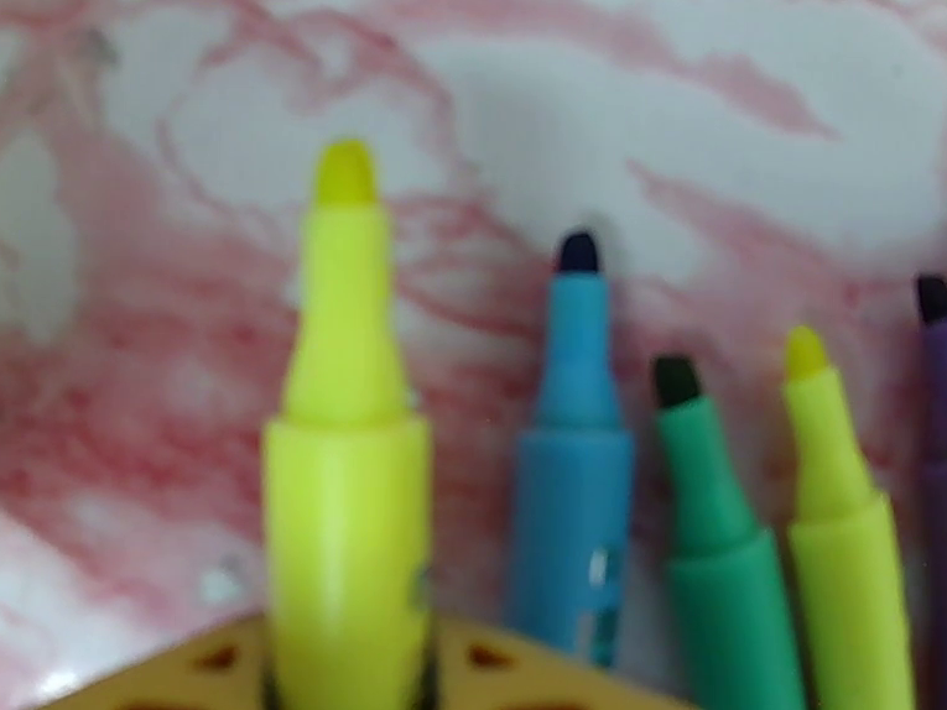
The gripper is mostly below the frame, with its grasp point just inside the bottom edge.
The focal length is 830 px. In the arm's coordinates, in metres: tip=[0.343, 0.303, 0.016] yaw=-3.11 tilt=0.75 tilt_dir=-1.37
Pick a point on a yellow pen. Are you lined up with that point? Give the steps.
Yellow pen: at (844, 533)
Where the gripper would land if lowered straight down: (374, 663)
Offset right in the image: about 0.061 m
Offset up in the image: about 0.011 m
Image right, in the arm's axes = (cos(yaw), sin(yaw)) = (cos(-3.11), sin(-3.11)) = (-1.000, -0.032)
Image up, in the arm's axes = (-sin(yaw), cos(yaw)) = (0.032, -1.000)
Move = offset right * image right + offset up * image up = 0.061 * (-1.000, -0.032) + 0.011 * (0.032, -1.000) = (-0.061, -0.013) m
Target = tip + move = (0.343, 0.303) + (-0.061, -0.013) = (0.282, 0.290) m
Length of the move = sqrt((-0.061)^2 + (-0.013)^2) = 0.062 m
Lined up (within 0.02 m)? 0.062 >= 0.02, so no
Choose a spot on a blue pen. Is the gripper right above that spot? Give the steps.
Blue pen: at (575, 449)
Where the gripper would land if lowered straight down: (374, 663)
Offset right in the image: about 0.024 m
Offset up in the image: about 0.026 m
Image right, in the arm's axes = (cos(yaw), sin(yaw)) = (cos(-3.11), sin(-3.11)) = (-1.000, -0.032)
Image up, in the arm's axes = (-sin(yaw), cos(yaw)) = (0.032, -1.000)
Move = offset right * image right + offset up * image up = 0.024 * (-1.000, -0.032) + 0.026 * (0.032, -1.000) = (-0.023, -0.027) m
Target = tip + move = (0.343, 0.303) + (-0.023, -0.027) = (0.320, 0.276) m
Length of the move = sqrt((-0.023)^2 + (-0.027)^2) = 0.035 m
Lined up (within 0.02 m)? 0.035 >= 0.02, so no
